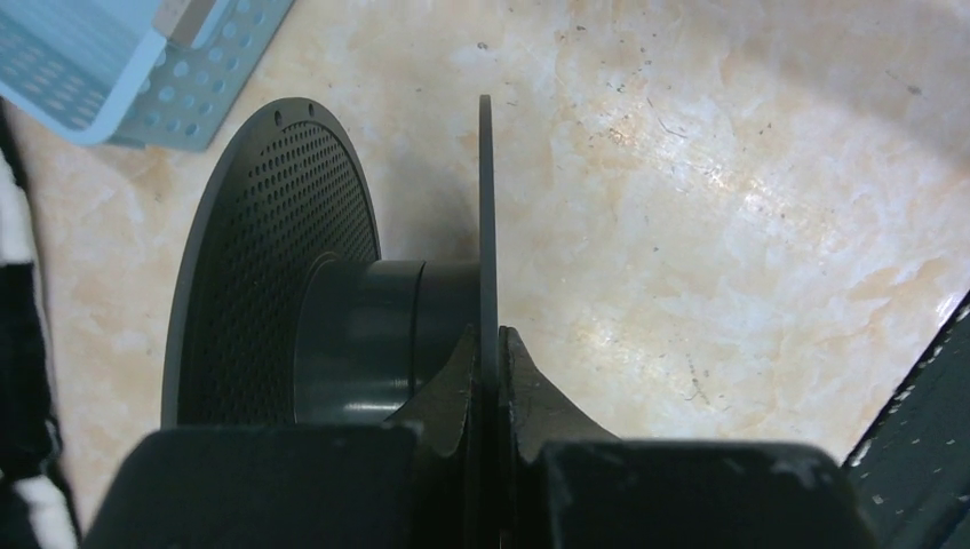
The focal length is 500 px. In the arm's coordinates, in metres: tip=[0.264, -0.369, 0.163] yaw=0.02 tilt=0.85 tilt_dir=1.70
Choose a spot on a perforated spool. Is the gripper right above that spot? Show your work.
Perforated spool: pixel (284, 212)
Where the gripper would land: (521, 300)
Offset right in the picture: about -0.068 m
Offset up in the picture: about 0.038 m
Picture right, in the arm's axes = (cos(yaw), sin(yaw)) = (cos(0.02), sin(0.02)) = (1.000, 0.020)
Picture up, in the arm's axes = (-sin(yaw), cos(yaw)) = (-0.020, 1.000)
Move = offset right * picture right + offset up * picture up = -0.068 * (1.000, 0.020) + 0.038 * (-0.020, 1.000) = (-0.069, 0.037) m
New position = tip + move = (0.264, -0.369) + (-0.069, 0.037) = (0.195, -0.332) m
Length of the move = sqrt((-0.069)^2 + 0.037^2) = 0.078 m
Lined up (within 0.02 m)? 0.078 >= 0.02, so no
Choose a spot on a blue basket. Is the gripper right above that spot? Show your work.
Blue basket: pixel (119, 88)
Where the gripper would land: (521, 300)
Offset right in the picture: about -0.174 m
Offset up in the picture: about 0.100 m
Picture right, in the arm's axes = (cos(yaw), sin(yaw)) = (cos(0.02), sin(0.02)) = (1.000, 0.020)
Picture up, in the arm's axes = (-sin(yaw), cos(yaw)) = (-0.020, 1.000)
Move = offset right * picture right + offset up * picture up = -0.174 * (1.000, 0.020) + 0.100 * (-0.020, 1.000) = (-0.176, 0.097) m
New position = tip + move = (0.264, -0.369) + (-0.176, 0.097) = (0.088, -0.272) m
Length of the move = sqrt((-0.176)^2 + 0.097^2) = 0.201 m
Lined up (within 0.02 m)? 0.201 >= 0.02, so no
